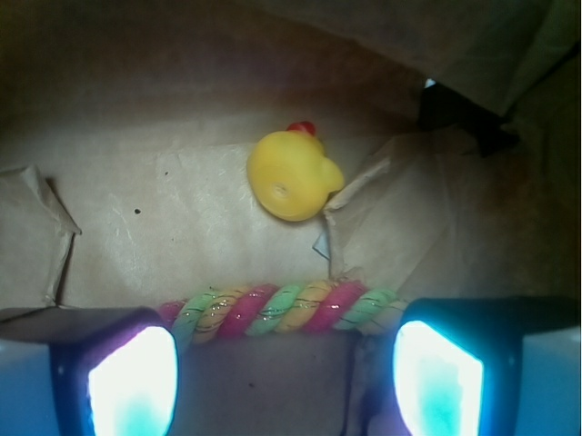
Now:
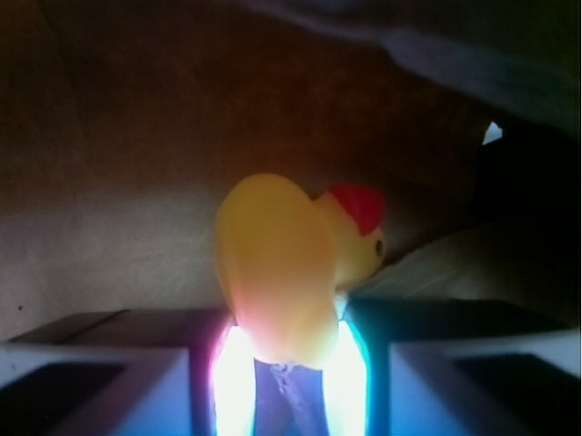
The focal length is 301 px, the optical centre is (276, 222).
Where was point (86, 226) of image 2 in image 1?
[207, 128]
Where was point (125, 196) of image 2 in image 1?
[229, 112]
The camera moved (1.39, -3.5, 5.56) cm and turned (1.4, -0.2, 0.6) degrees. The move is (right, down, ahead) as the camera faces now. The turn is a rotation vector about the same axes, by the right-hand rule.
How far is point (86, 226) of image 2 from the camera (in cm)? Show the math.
In image 1: (207, 128)
Lens distortion: too large to triangulate
Depth by eye ≈ 6.4 cm
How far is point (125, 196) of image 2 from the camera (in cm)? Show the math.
In image 1: (229, 112)
Lens distortion: small
With the camera's turn undone = (229, 112) rotated by (-1.4, 0.2, -0.6) degrees = (229, 121)
Shift in x = 229 - 125 = 104 px
Pixels from centre = 229 - 276 = -47 px
Depth = (focal length × move right - pixels from centre × move ahead) / shift = (301 × 1.39 - (-47) × 5.56) / 104 = (418.39 - (-261.32)) / 104 = 679.71 / 104 = 6.5 cm
